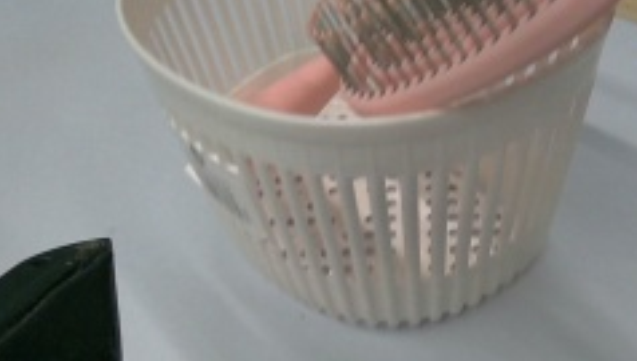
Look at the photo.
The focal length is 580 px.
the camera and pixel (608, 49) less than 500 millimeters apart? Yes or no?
Yes.

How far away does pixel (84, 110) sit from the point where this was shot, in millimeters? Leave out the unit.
337

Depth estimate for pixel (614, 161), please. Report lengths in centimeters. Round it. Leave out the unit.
25

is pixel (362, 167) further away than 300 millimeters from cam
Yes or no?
No.

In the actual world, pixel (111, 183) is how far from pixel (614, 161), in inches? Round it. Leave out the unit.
9

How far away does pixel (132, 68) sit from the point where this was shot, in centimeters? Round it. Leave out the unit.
36

